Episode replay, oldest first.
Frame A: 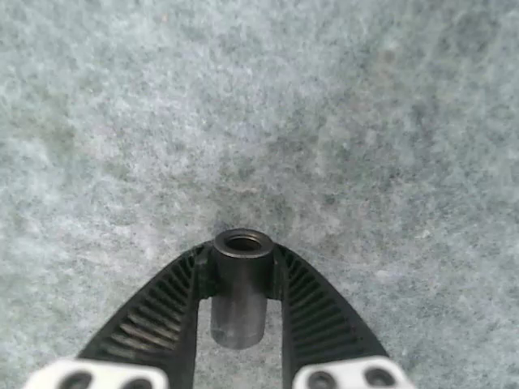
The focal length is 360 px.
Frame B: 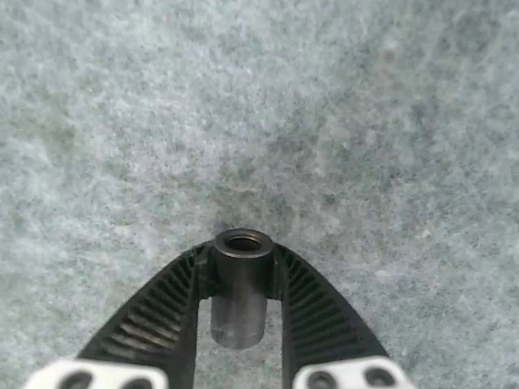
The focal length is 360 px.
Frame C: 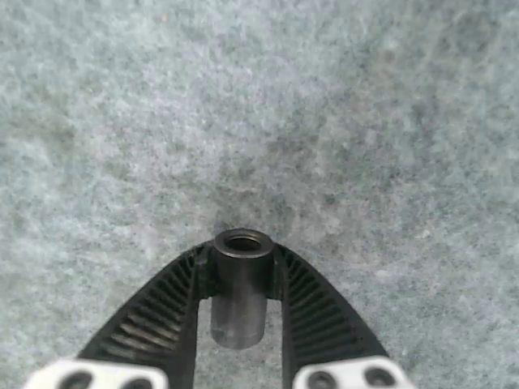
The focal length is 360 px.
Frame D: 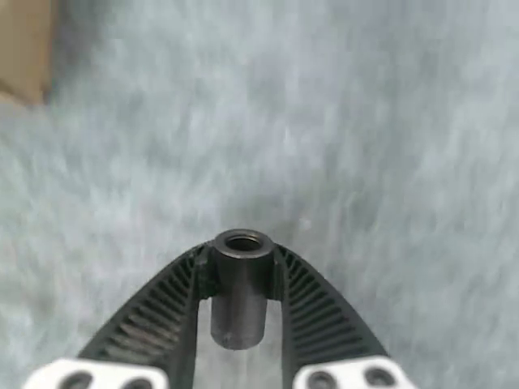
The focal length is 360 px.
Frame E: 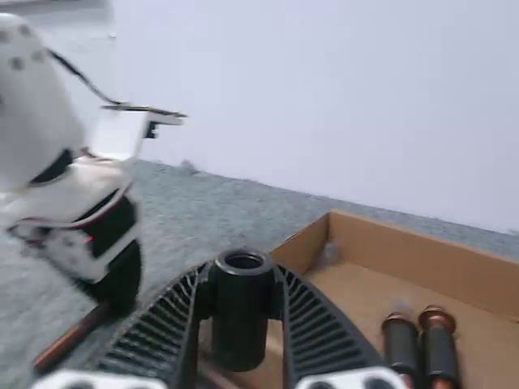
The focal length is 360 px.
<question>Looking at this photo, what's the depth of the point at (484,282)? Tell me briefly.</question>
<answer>24.7 centimetres.</answer>
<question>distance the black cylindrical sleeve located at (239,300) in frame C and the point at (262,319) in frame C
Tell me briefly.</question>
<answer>Around 1.3 centimetres.</answer>
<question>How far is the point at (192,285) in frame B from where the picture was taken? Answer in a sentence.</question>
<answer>I'd say 10.3 centimetres.</answer>
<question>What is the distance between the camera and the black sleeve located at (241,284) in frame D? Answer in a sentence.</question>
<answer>It's 11.0 centimetres away.</answer>
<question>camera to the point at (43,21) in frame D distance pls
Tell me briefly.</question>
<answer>About 13.5 centimetres from the camera.</answer>
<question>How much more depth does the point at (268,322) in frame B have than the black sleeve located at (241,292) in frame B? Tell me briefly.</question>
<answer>About 2.7 centimetres further away.</answer>
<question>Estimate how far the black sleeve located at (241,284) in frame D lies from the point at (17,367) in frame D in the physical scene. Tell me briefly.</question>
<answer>About 9.6 centimetres, straight-line.</answer>
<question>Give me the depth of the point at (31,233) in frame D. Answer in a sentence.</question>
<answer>It's about 13.8 centimetres away.</answer>
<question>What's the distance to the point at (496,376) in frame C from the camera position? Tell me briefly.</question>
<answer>Depth: 15.0 centimetres.</answer>
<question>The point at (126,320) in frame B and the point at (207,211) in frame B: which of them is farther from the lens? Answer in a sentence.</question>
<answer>The point at (207,211) in frame B is deeper.</answer>
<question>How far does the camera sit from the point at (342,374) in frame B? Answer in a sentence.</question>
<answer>That's 7.4 centimetres.</answer>
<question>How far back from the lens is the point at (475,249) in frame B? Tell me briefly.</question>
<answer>Approximately 13.1 centimetres.</answer>
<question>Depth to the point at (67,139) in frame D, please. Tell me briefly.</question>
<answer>14.2 centimetres from the camera.</answer>
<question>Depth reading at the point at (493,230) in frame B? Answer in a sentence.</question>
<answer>The camera is 12.9 centimetres from the point at (493,230) in frame B.</answer>
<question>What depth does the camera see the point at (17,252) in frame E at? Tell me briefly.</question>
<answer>Roughly 31.4 centimetres.</answer>
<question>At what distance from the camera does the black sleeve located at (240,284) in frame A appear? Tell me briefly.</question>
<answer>Roughly 11.0 centimetres from the viewpoint.</answer>
